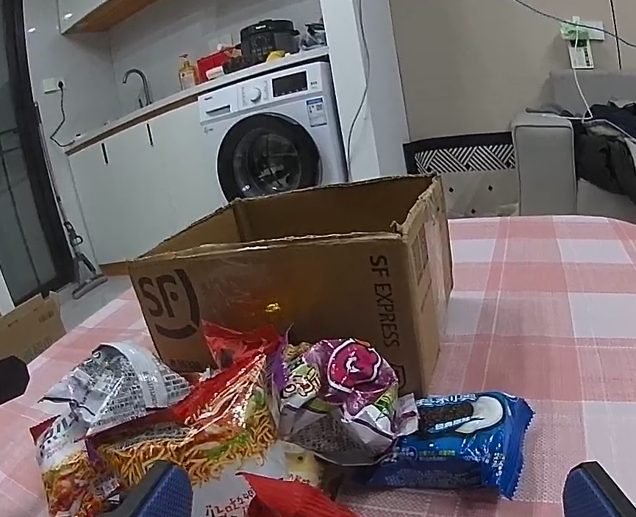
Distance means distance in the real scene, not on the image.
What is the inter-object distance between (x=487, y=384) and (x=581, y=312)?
0.14 meters

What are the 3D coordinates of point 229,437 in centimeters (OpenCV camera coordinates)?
(-3.7, 7.0, 17.0)

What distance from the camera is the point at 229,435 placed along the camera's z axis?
0.17m

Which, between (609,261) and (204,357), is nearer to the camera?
(204,357)

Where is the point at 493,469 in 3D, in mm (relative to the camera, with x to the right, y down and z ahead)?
(82, 98, 185)

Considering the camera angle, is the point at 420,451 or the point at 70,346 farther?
the point at 70,346

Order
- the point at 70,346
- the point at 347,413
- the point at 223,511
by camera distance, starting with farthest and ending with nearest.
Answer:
1. the point at 70,346
2. the point at 347,413
3. the point at 223,511

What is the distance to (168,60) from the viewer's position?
2.90m

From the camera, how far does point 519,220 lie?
0.64 meters

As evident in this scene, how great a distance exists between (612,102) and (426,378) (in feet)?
7.07

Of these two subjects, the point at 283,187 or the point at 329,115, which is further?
the point at 283,187

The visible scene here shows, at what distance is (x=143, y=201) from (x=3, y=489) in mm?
2662

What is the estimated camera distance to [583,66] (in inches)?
74.59

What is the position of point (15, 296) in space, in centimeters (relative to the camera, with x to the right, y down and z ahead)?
(-205.3, 14.6, 254.9)

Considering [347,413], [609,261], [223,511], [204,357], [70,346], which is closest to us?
[223,511]

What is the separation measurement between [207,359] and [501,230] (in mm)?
454

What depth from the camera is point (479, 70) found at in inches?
87.34

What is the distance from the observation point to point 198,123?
7.751 feet

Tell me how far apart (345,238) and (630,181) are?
1.54 m

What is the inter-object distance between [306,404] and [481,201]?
2462mm

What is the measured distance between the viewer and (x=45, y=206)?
2752 millimetres

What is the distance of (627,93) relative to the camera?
5.739 feet

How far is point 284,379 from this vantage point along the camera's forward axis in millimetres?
204
